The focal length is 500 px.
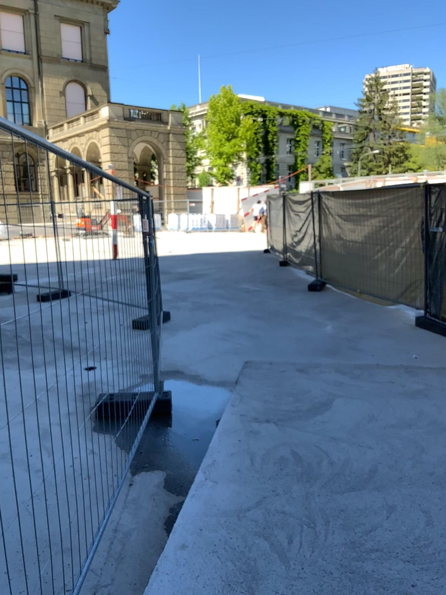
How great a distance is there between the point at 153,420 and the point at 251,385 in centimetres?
104

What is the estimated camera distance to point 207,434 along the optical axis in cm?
403

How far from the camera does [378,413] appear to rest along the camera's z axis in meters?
4.07

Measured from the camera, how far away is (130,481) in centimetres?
338

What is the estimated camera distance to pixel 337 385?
477cm

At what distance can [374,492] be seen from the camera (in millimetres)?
2854

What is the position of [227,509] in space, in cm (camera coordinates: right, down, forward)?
(2, 115, 270)

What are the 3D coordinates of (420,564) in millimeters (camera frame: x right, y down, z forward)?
(885, 1211, 2254)

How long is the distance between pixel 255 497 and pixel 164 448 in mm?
1201

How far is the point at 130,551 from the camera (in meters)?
2.66

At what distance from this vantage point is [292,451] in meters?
3.41

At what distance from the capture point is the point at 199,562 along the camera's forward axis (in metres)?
2.26

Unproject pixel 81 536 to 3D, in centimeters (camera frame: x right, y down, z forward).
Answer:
(-77, 131, 272)

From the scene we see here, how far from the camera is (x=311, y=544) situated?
2395 mm
